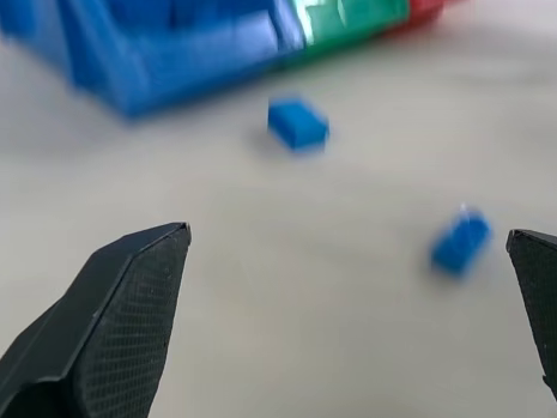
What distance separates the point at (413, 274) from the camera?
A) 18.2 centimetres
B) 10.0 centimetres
A
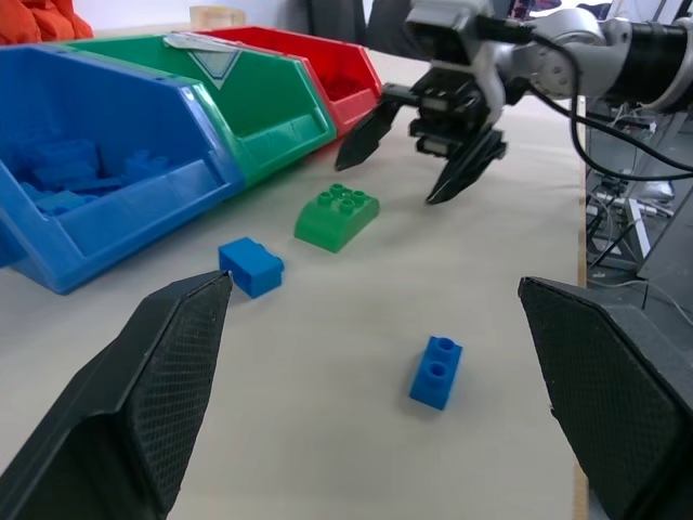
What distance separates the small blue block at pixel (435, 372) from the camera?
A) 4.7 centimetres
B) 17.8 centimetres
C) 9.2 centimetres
B
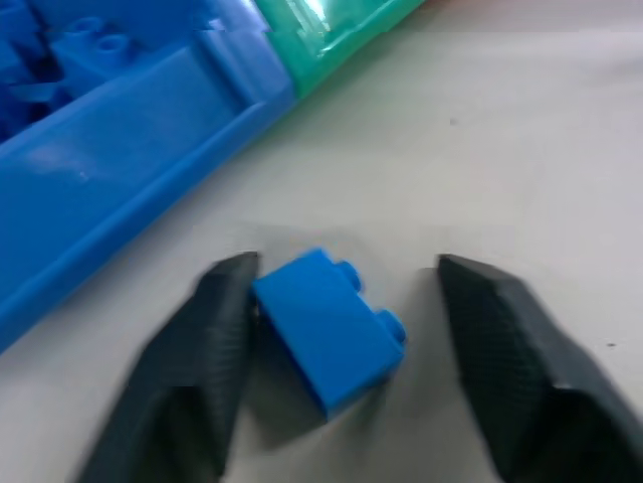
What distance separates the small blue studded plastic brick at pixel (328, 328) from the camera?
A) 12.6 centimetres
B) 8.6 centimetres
B
